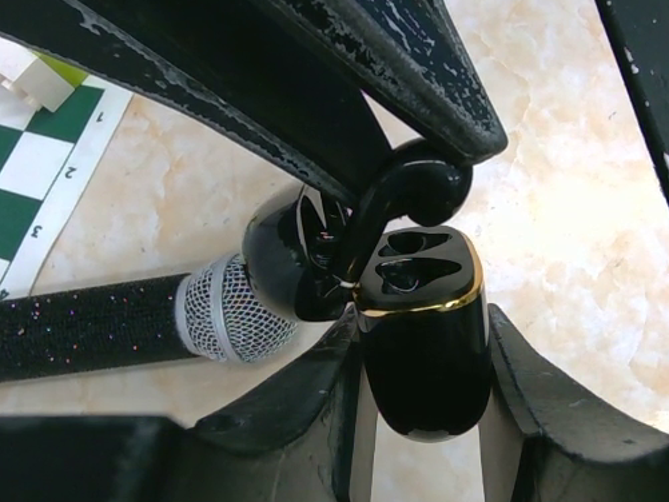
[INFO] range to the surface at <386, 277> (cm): 9.9
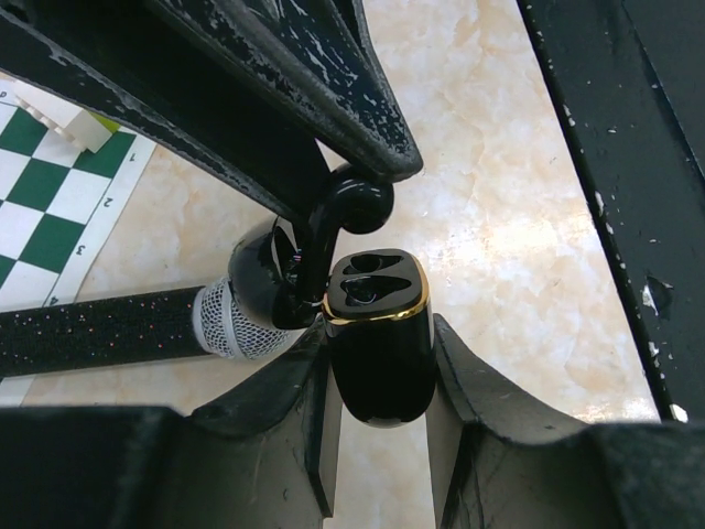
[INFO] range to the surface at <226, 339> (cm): 24.8
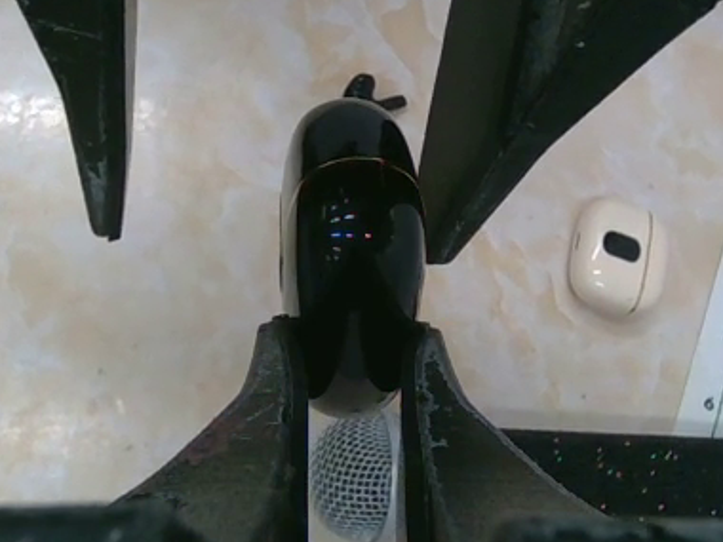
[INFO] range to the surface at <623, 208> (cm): 38.2
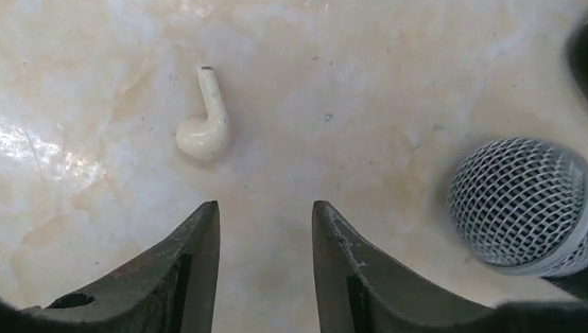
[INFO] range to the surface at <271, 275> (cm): 18.7
